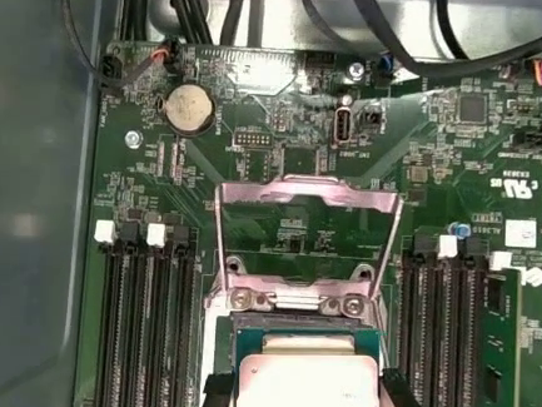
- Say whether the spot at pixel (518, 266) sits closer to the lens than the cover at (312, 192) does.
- No
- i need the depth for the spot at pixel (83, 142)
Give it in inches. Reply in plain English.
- From the viewpoint of this photo, the spot at pixel (83, 142) is 8.2 inches away.
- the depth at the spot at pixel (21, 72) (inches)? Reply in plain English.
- The camera is separated from the spot at pixel (21, 72) by 6.2 inches.
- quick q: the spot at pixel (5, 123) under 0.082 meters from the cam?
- No
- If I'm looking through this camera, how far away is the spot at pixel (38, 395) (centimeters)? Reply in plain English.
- Seen from the camera, the spot at pixel (38, 395) lies at a depth of 18.2 centimeters.
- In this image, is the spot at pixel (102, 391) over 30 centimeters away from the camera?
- No
